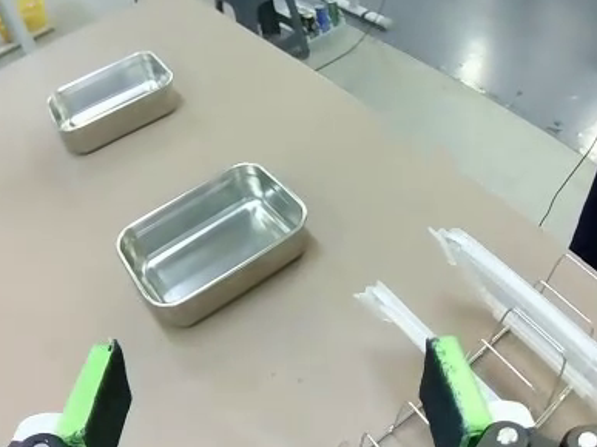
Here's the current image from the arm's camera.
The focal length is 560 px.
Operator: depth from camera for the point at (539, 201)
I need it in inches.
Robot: About 69.4 inches.
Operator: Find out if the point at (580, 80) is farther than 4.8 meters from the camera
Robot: nope
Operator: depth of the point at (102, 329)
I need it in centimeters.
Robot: Somewhere near 56.4 centimeters.
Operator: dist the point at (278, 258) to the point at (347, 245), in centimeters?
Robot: I get 8.1 centimeters.
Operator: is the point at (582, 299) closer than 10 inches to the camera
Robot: nope
